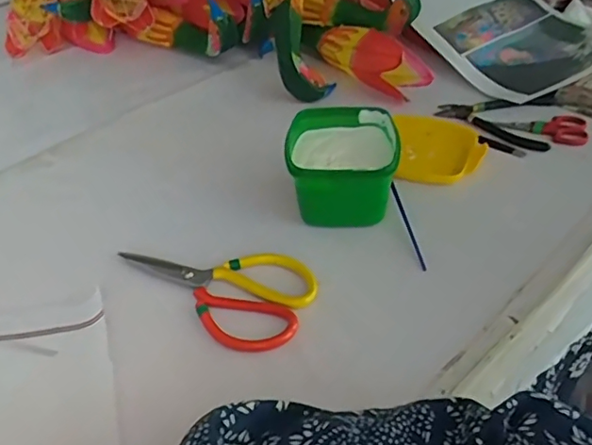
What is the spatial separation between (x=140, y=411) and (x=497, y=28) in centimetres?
64.0

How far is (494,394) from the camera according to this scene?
1.518 feet

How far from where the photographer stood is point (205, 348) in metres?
0.481

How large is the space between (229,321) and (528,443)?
0.860 feet

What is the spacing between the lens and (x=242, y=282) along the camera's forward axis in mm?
526

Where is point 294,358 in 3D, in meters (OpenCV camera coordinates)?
(-0.001, 0.112, 0.468)

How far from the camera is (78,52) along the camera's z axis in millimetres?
910

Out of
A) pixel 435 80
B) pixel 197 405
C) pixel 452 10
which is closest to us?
pixel 197 405

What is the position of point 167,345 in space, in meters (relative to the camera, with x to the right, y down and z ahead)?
(-0.109, 0.104, 0.482)

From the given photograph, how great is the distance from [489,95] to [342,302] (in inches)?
13.68

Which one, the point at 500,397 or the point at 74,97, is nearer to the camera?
the point at 500,397

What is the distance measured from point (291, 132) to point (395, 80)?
0.586ft

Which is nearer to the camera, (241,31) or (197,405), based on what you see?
(197,405)

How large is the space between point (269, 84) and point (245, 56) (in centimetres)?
13.1

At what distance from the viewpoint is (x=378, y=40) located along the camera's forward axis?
714 millimetres

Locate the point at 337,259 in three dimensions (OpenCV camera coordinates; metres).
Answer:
(0.038, 0.035, 0.527)

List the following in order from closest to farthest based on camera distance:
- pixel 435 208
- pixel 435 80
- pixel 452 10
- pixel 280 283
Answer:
1. pixel 280 283
2. pixel 435 208
3. pixel 435 80
4. pixel 452 10

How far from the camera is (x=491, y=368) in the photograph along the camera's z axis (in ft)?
1.509

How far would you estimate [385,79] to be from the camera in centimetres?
71.1

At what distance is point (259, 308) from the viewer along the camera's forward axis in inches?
19.87

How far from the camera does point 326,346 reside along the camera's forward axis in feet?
1.529

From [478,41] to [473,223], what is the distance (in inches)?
12.19

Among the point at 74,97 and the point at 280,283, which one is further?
the point at 74,97
